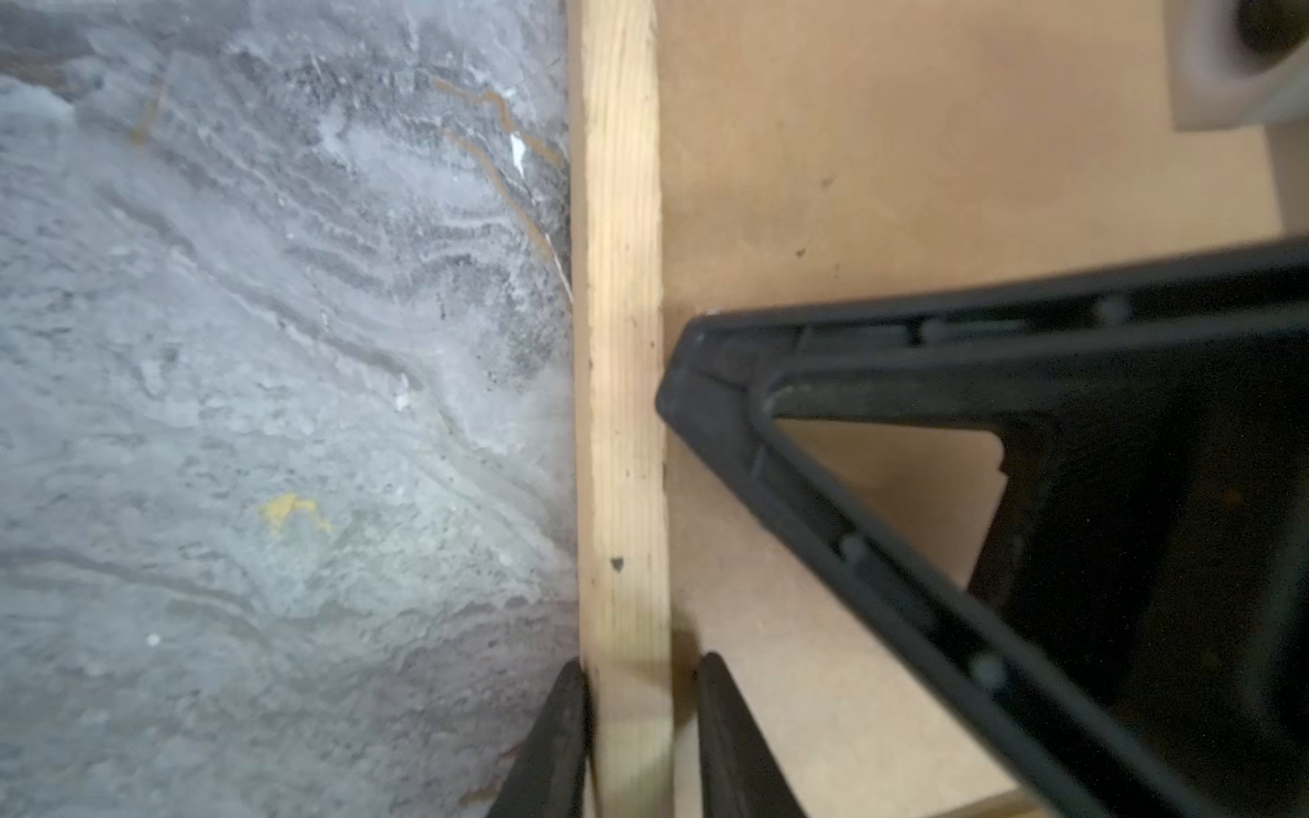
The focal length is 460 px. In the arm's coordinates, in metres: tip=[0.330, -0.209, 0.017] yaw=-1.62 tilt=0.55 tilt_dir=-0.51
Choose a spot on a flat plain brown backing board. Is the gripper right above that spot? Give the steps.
Flat plain brown backing board: at (921, 178)
Spot straight below the gripper: (637, 687)
Error right in the image ~ 0.071 m
Error up in the image ~ 0.107 m
Image right, in the arm's axes = (cos(yaw), sin(yaw)) = (cos(-1.62), sin(-1.62)) = (-0.049, -0.999)
Image up, in the arm's axes = (-sin(yaw), cos(yaw)) = (0.999, -0.049)
Move = error right * image right + error up * image up = 0.071 * (-0.049, -0.999) + 0.107 * (0.999, -0.049) = (0.103, -0.076) m
New position = tip + move = (0.330, -0.209) + (0.103, -0.076) = (0.433, -0.285) m
Length of the move = sqrt(0.103**2 + (-0.076)**2) = 0.128 m
Lined up (within 0.02 m)? 0.128 >= 0.02, so no
